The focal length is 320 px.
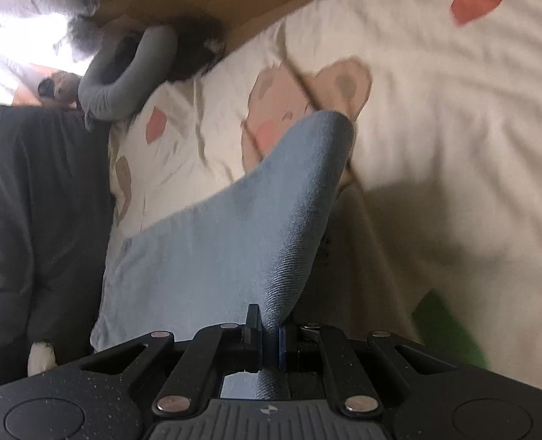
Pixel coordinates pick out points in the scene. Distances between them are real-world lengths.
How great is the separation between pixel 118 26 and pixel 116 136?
29.1cm

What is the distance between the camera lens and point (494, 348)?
0.133 meters

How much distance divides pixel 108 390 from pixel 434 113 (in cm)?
24.4

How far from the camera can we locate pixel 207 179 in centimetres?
43.5

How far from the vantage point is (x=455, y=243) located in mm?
171

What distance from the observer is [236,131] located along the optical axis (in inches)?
16.18

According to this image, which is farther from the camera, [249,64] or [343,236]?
[249,64]

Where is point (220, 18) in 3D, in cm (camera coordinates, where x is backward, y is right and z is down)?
(-59.0, -11.0, -44.1)

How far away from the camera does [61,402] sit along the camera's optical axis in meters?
0.047

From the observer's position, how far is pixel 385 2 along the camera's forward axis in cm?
26.8

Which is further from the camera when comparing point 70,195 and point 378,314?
point 70,195

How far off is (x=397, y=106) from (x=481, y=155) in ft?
0.281

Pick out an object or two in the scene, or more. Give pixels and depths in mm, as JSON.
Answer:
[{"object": "bed", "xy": [489, 138], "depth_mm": 167}]

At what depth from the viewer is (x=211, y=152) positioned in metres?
0.447

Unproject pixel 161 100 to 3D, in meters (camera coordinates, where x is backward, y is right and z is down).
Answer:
(-0.571, -0.213, -0.236)

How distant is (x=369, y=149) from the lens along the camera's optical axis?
242 millimetres

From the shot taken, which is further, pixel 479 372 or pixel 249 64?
pixel 249 64

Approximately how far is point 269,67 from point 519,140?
329mm
